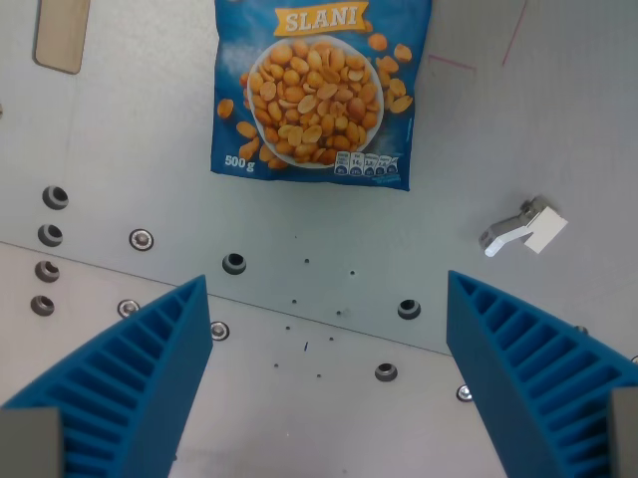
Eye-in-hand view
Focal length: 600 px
Quick one: depth of the grey metal table at (x=328, y=330)? Answer: About 48.5 centimetres from the camera.
Quick one: depth of the beige wooden block at (x=61, y=35)? Answer: About 39.8 centimetres from the camera.
Quick one: depth of pixel (x=387, y=201)? Answer: About 44.3 centimetres from the camera.
Quick one: depth of pixel (x=12, y=104)? Answer: About 41.6 centimetres from the camera.
Quick one: depth of pixel (x=606, y=322)? Answer: About 48.2 centimetres from the camera.
Quick one: depth of pixel (x=66, y=130)? Answer: About 42.4 centimetres from the camera.
